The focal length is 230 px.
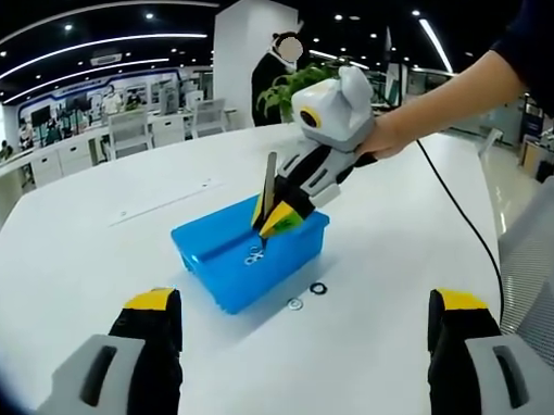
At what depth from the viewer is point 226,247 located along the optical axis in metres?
0.316

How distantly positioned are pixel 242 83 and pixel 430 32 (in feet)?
12.259

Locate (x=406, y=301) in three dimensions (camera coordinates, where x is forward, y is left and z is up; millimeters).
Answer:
(214, -142, -110)

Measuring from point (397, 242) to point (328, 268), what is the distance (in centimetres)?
12.3

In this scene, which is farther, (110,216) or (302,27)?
(302,27)

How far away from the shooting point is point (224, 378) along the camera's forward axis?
6.06 inches

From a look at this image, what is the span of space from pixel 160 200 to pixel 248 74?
299.4 centimetres

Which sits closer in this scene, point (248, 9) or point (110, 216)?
point (110, 216)

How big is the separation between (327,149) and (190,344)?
26.2cm

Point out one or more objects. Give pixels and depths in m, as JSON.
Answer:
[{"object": "tweezers", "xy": [268, 184], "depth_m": 0.260}]

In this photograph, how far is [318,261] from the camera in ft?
0.956

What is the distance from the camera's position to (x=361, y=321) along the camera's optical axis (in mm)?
202

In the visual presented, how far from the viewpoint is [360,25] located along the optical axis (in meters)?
3.203

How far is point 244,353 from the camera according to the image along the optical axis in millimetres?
178

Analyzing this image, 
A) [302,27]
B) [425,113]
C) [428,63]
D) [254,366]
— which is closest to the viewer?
[254,366]

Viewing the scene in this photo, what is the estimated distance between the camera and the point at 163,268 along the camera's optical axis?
10.88 inches

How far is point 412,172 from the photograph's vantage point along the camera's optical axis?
586 mm

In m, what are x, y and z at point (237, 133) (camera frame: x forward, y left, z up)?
(1.150, 0.215, 0.386)
